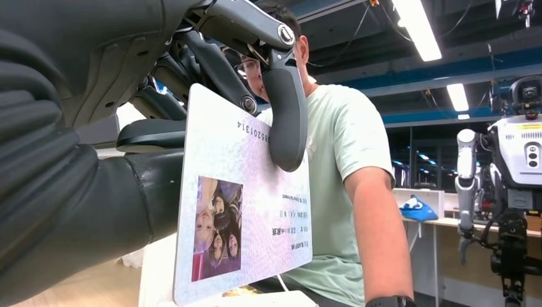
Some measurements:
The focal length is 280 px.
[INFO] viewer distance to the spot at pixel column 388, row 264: 37.8 cm
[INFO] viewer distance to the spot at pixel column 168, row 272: 38.4 cm
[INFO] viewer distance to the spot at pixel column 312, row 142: 66.9 cm
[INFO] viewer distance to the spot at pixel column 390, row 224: 42.2 cm
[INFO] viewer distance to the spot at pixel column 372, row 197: 46.0 cm
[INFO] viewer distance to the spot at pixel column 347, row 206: 67.1 cm
